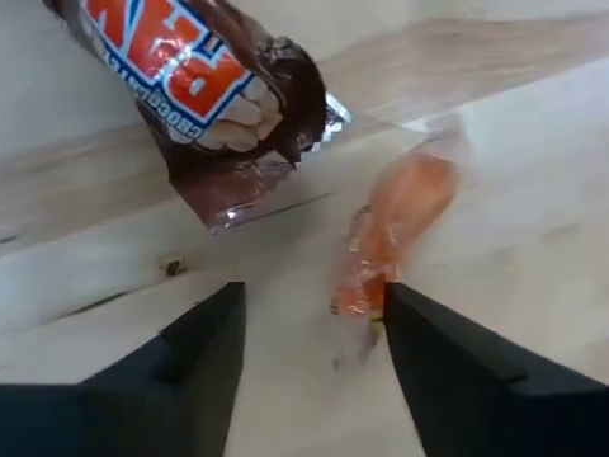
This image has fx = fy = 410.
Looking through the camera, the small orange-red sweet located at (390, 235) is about 4.4 in away.
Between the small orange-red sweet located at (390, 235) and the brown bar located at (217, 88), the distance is 2.4 in.
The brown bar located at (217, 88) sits 2.8 in from the camera.
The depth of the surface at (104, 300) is 4.2 in.
